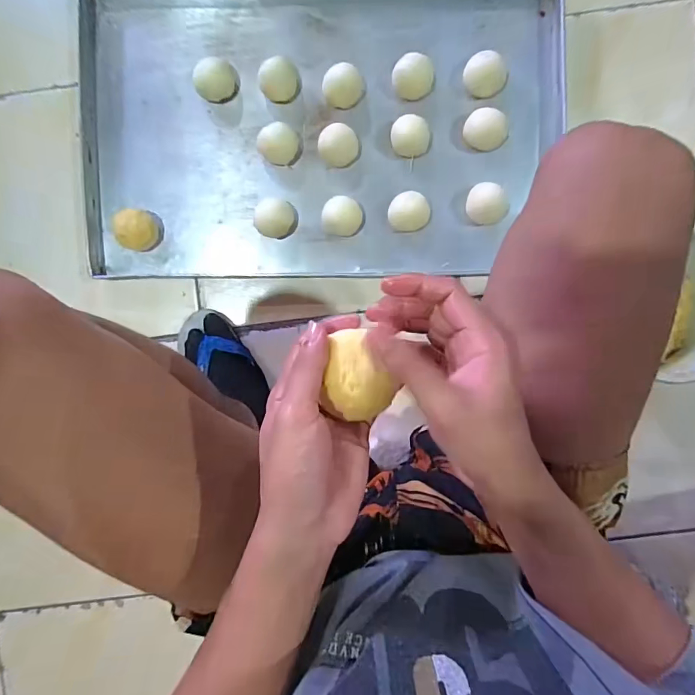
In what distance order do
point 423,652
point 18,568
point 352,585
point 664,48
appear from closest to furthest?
point 423,652 < point 352,585 < point 664,48 < point 18,568

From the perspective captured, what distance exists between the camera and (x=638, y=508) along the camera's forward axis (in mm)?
660

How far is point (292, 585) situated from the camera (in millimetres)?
249

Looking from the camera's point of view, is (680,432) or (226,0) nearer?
(226,0)

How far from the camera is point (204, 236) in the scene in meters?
0.655

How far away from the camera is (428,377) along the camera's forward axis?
233 mm

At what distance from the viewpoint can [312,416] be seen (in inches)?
9.53

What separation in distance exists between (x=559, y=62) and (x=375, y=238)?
0.375m

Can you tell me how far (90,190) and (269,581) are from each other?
2.114 feet

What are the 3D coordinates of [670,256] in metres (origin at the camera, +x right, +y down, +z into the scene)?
(0.217, -0.062, 0.284)

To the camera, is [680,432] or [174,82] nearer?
[174,82]

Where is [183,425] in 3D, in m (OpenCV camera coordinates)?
(-0.112, 0.052, 0.293)

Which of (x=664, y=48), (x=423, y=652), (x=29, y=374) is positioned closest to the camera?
(x=29, y=374)

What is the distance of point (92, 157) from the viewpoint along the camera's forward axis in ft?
2.100

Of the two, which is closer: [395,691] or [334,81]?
[395,691]

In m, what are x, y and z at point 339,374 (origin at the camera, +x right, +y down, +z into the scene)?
(-0.005, 0.016, 0.256)

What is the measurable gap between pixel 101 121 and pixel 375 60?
0.428 metres

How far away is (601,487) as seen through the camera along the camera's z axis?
33.1 cm

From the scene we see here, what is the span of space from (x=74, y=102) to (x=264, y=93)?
0.945 feet

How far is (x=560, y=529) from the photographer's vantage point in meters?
0.260

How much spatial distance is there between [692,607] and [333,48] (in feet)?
3.422

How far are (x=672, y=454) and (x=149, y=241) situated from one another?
0.939 metres

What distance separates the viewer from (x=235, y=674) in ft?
0.835
